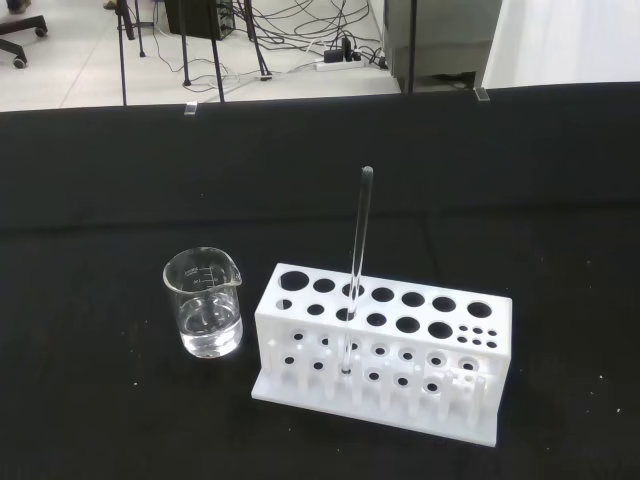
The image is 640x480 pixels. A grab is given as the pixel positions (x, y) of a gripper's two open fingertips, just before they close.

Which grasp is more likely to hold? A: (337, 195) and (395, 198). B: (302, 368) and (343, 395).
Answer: A

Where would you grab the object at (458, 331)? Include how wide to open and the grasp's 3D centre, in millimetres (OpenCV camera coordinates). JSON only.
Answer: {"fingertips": [[350, 186], [399, 206]], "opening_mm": 46, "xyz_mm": [40, -35, 475]}

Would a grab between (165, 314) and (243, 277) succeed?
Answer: Yes

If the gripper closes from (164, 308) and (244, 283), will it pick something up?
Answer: Yes

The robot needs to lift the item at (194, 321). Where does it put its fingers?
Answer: [[158, 300], [248, 279]]

